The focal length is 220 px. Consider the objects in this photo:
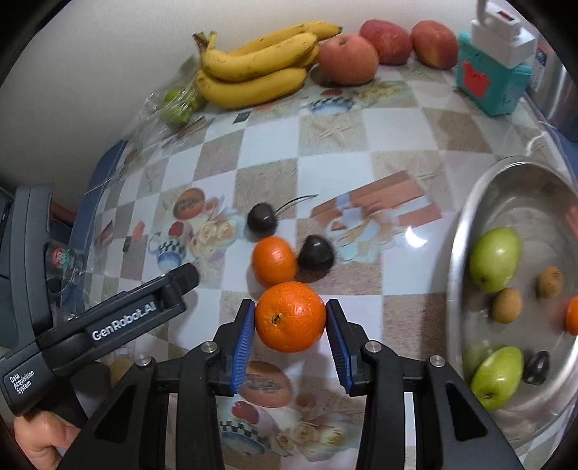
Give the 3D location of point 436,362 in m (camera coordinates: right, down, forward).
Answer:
(0.057, 0.043, 0.062)

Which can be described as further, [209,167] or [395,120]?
[209,167]

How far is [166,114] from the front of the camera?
270 mm

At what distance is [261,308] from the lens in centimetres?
11.4

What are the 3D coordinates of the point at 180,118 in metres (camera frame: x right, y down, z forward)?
(-0.174, -0.211, 0.282)

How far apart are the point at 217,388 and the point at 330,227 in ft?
0.452

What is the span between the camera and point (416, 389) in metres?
0.062

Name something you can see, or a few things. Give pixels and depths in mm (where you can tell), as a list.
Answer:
- steel bowl (466, 217): 107 mm
- teal toy box (490, 81)

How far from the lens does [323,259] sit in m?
0.149

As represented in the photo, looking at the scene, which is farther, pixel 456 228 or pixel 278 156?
pixel 278 156

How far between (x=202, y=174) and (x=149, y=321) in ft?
0.653

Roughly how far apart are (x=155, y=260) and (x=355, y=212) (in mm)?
227

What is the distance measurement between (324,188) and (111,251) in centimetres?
34.9

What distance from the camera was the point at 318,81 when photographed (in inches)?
9.10

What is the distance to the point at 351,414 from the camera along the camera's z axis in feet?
0.407

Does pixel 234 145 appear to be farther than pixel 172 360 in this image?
Yes

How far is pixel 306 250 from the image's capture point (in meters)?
0.150

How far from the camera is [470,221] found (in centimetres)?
10.6
